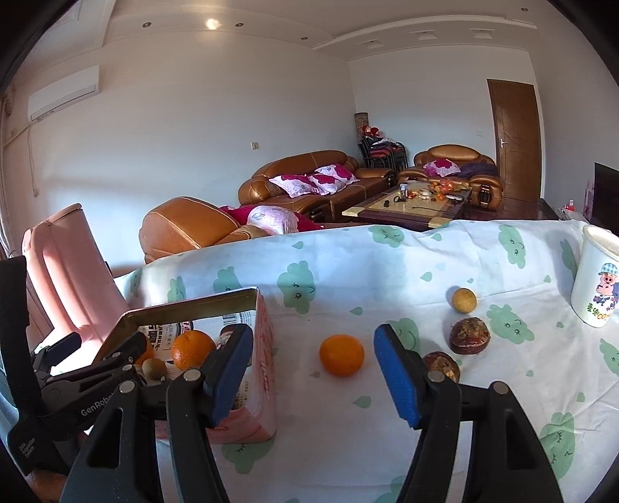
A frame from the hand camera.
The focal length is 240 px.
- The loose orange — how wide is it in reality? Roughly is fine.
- 4 cm.
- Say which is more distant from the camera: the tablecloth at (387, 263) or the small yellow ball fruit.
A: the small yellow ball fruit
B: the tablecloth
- B
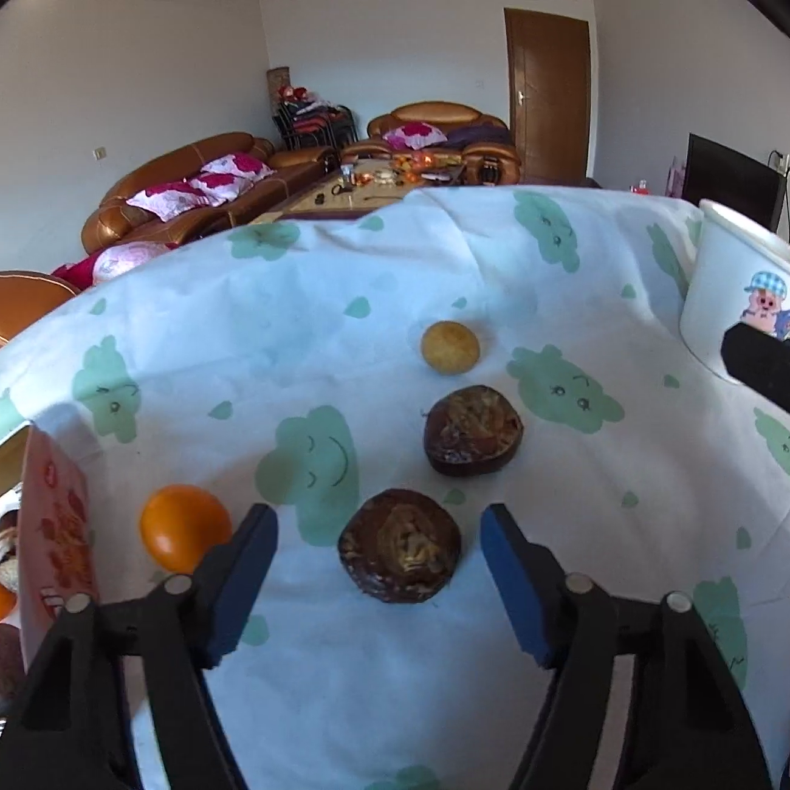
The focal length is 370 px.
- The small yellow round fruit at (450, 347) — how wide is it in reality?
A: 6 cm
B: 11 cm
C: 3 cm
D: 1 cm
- C
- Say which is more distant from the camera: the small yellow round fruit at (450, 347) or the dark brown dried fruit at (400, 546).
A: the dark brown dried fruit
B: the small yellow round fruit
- B
